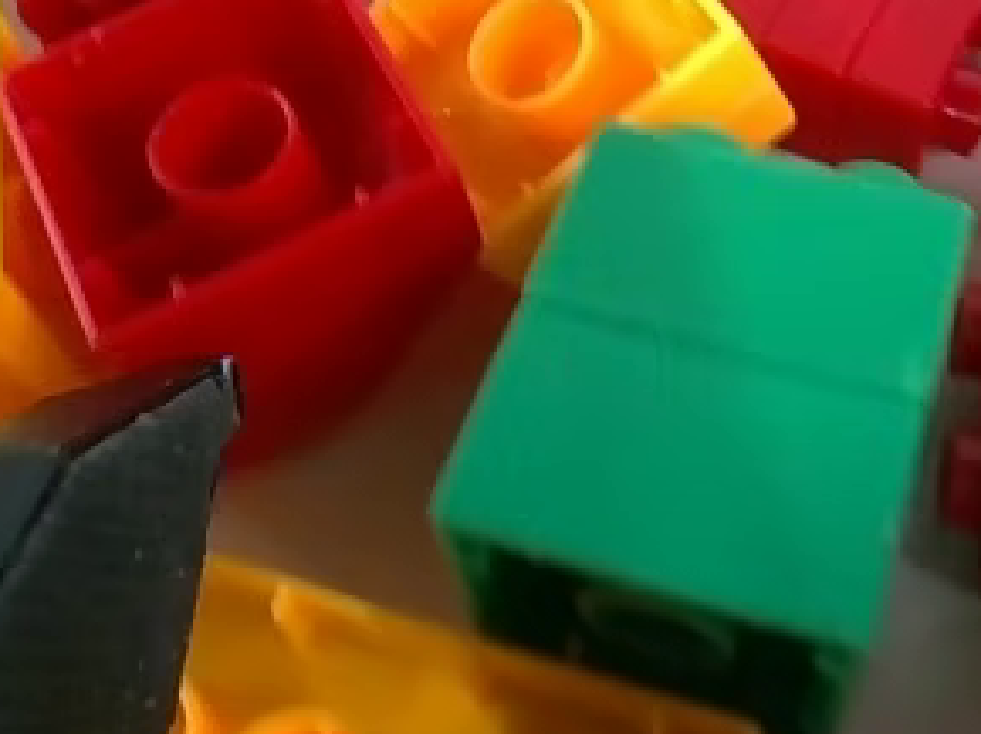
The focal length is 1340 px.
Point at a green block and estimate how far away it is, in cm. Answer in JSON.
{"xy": [671, 498], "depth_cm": 9.7}
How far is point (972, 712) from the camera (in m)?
0.12
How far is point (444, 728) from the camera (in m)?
0.10
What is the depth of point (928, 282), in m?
0.11
